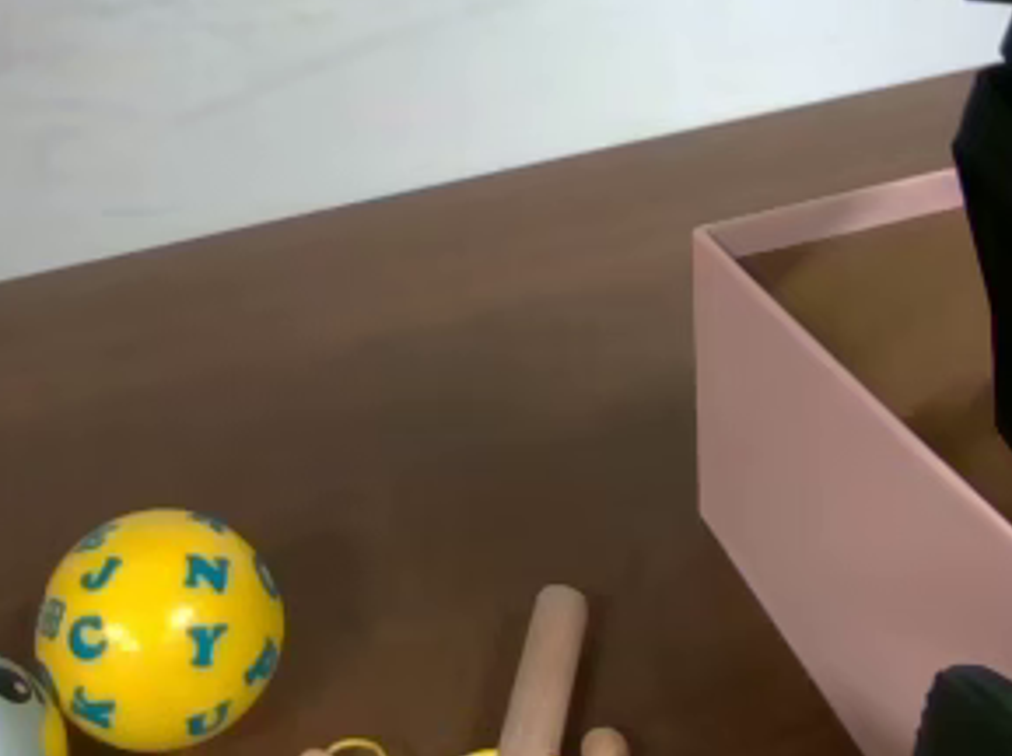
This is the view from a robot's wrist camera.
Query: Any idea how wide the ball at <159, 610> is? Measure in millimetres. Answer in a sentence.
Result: A grasp on the ball at <159, 610> requires a jaw opening of about 62 millimetres.
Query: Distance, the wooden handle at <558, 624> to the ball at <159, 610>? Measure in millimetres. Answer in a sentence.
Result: The direct distance between the wooden handle at <558, 624> and the ball at <159, 610> works out to 109 millimetres.
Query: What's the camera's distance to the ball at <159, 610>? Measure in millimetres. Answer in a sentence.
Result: From the viewpoint of this photo, the ball at <159, 610> is 281 millimetres away.
